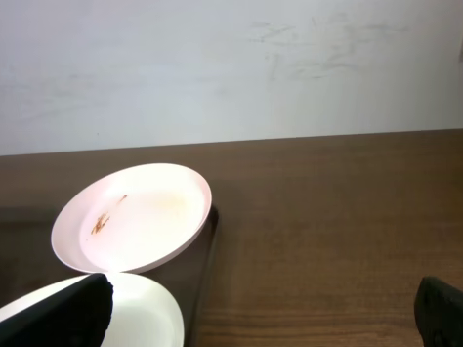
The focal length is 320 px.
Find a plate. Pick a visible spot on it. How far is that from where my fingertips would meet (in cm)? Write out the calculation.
Where the fingertips would meet: at (261, 291), depth ≈ 9.5 cm
Plate: at (131, 221), depth ≈ 39.9 cm
Ahead = object depth - fingertip depth = 39.9 - 9.5 = 30.4 cm
Right of the fingertips ≈ -16.5 cm
Down from the fingertips ≈ 2.4 cm
Total distance = √(ahead² + right² + down²) = √(30.4² + (-16.5)² + 2.4²) = 34.7 cm
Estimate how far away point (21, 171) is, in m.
0.574
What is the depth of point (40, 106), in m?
0.597
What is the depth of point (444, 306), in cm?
8.0
